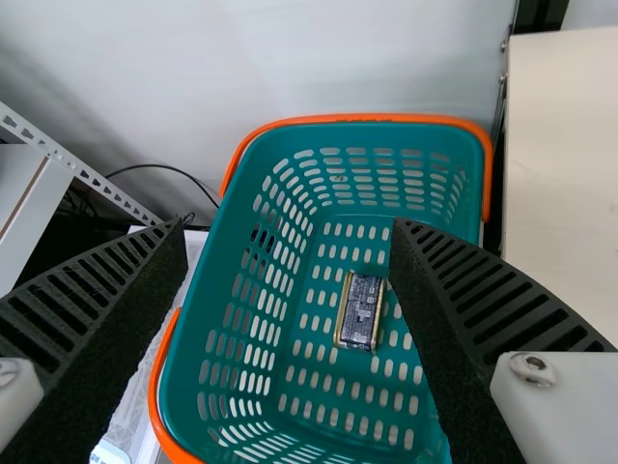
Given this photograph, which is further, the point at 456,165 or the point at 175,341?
the point at 456,165

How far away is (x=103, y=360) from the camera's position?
86mm

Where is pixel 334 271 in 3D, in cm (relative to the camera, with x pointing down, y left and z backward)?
(6.6, -3.7, -55.2)

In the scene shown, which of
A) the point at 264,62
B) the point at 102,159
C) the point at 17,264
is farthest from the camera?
the point at 102,159

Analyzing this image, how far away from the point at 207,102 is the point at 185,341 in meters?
0.424

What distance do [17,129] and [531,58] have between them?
79.9cm

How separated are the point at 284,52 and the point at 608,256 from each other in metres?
0.423

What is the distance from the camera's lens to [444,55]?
17.61 inches

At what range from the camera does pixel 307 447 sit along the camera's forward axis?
1.410 feet

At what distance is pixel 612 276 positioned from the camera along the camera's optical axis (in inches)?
9.98

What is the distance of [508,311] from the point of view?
0.085m

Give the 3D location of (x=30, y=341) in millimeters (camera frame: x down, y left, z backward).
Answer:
(24, 58, -77)

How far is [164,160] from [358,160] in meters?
0.562

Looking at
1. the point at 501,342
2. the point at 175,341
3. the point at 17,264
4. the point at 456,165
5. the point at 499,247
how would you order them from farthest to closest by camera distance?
the point at 17,264 → the point at 456,165 → the point at 175,341 → the point at 499,247 → the point at 501,342

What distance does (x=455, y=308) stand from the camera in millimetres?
89

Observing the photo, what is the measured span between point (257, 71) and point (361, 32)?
6.59 inches

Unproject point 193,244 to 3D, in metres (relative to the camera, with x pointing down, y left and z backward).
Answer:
(0.035, 0.221, -0.722)

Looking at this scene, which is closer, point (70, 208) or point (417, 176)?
point (417, 176)

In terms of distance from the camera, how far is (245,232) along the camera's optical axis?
435 mm

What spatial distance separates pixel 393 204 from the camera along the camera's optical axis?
53.3cm

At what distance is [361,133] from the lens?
1.432 ft

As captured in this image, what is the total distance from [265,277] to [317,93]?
28.0 centimetres

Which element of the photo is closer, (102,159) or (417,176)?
(417,176)
